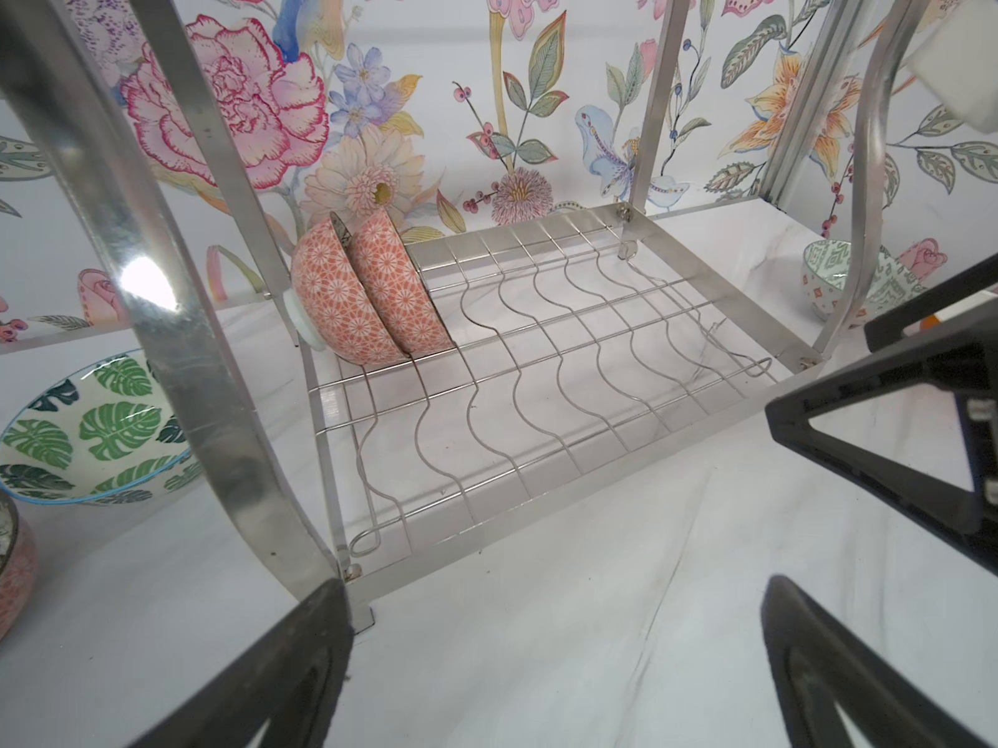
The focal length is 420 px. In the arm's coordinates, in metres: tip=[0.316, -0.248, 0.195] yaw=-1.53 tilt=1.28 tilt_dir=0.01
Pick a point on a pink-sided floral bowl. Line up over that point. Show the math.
Pink-sided floral bowl: at (329, 289)
Where the gripper would land: (530, 735)
Gap right in the image ≈ -0.146 m
Gap up in the image ≈ 0.200 m
Image right, in the arm's axes = (cos(yaw), sin(yaw)) = (cos(-1.53), sin(-1.53)) = (0.041, -0.999)
Image up, in the arm's axes = (-sin(yaw), cos(yaw)) = (0.999, 0.041)
Move = gap right × image right + gap up × image up = -0.146 × (0.041, -0.999) + 0.200 × (0.999, 0.041) = (0.194, 0.154) m
New position = tip + move = (0.316, -0.248) + (0.194, 0.154) = (0.510, -0.094) m
Length of the move = √(0.194² + 0.154²) = 0.248 m
Lined up before the move (within 0.02 m)? 0.248 ≥ 0.02, so no
